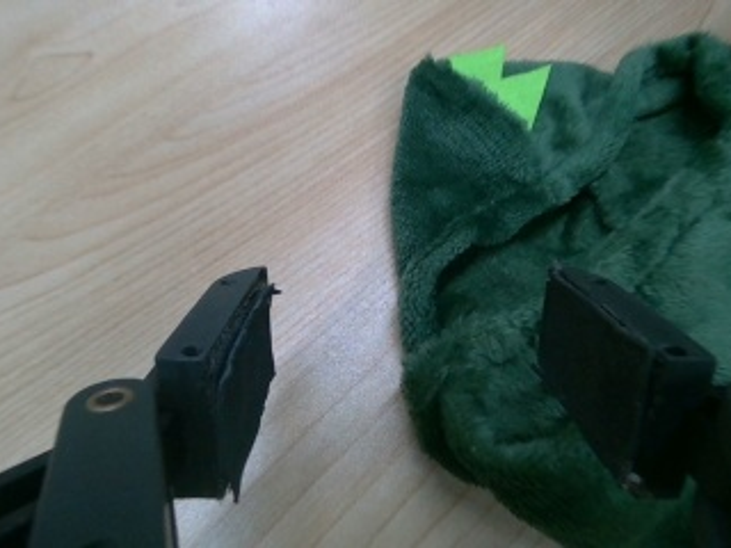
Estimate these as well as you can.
depth reading for the surface at x=316, y=281: 5.8 in
depth order the surface at x=366, y=503 vs the surface at x=572, y=154 - farther: The surface at x=572, y=154
closer one (the surface at x=448, y=421, the surface at x=12, y=316): The surface at x=448, y=421
lens-to-surface at x=318, y=172 distance: 6.4 in
the surface at x=414, y=519 depth value: 4.9 in
Euclidean distance the surface at x=366, y=503 to the surface at x=318, y=172: 3.9 in
